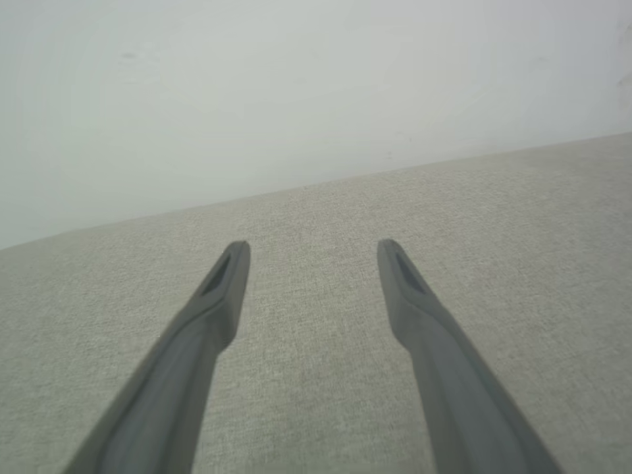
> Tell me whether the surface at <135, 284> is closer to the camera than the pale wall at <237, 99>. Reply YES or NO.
YES.
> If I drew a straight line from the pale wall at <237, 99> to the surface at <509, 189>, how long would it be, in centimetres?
40.4 cm.
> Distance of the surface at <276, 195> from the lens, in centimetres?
38.4 cm.
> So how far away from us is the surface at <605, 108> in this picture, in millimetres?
587 mm.
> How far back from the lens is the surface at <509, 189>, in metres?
0.304 m.
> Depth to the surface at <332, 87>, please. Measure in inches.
19.9 in.
